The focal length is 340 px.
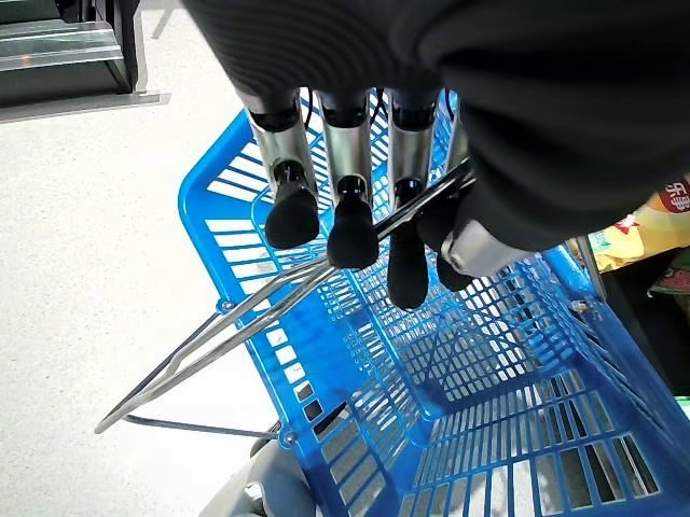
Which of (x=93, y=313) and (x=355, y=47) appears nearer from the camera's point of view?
(x=355, y=47)

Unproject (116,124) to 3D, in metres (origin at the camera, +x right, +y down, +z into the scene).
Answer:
(-0.595, -0.388, 0.854)

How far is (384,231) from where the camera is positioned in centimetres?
13.0

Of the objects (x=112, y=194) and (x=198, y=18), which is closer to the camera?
(x=198, y=18)

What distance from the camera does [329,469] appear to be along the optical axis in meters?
0.277

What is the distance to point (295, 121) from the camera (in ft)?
0.377

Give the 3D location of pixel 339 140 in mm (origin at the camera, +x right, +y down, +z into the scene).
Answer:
(-5, -50, 123)

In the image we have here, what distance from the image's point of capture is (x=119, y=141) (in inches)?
33.33

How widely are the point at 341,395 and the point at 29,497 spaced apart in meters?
0.719

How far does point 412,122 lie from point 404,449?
330mm

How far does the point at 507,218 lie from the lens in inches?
3.03

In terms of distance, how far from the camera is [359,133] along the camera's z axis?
12.2cm

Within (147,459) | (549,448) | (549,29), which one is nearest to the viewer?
(549,29)

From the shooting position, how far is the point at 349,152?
0.416ft

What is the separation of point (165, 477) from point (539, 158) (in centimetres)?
87.8

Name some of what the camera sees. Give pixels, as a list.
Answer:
- thin metal handle (270, 307)

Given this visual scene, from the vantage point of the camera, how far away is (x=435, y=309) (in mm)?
458

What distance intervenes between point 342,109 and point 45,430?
876mm
